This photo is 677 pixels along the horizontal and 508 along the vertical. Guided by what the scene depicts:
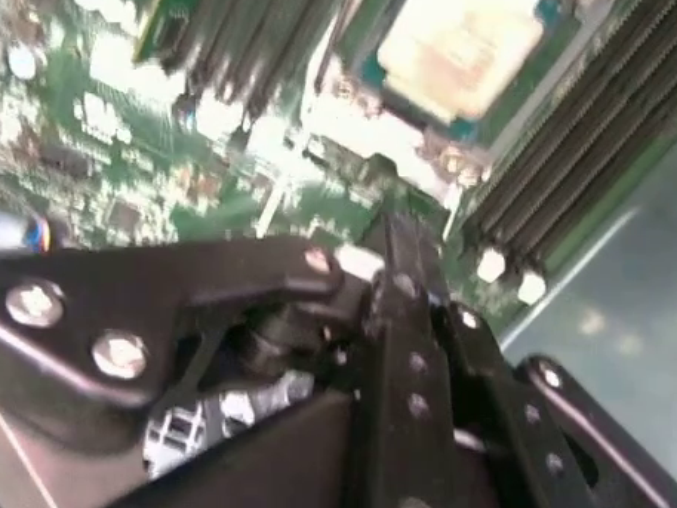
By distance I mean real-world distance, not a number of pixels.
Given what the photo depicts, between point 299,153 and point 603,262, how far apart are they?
0.402 feet

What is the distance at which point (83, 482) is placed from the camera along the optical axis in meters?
0.063

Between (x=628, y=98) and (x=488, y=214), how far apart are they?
0.207 ft

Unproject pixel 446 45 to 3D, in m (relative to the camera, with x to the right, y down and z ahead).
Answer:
(0.035, -0.067, 0.190)

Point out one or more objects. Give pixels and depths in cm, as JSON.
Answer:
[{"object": "cpu", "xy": [462, 36], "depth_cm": 18.9}]

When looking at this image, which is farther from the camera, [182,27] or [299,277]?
[182,27]

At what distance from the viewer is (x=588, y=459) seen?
10.1 centimetres

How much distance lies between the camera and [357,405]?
8.2 cm

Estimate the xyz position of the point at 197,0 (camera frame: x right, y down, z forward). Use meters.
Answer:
(-0.043, -0.078, 0.186)

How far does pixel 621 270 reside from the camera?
21.0cm

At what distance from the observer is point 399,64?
0.194 meters

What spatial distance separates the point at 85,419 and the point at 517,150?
0.611ft

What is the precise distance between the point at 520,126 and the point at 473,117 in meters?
0.020

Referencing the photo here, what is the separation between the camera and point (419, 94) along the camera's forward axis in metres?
0.200

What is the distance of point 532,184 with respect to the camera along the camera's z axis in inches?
8.67

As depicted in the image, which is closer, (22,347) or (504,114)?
(22,347)

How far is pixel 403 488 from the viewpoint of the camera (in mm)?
65

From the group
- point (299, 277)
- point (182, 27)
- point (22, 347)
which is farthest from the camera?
point (182, 27)
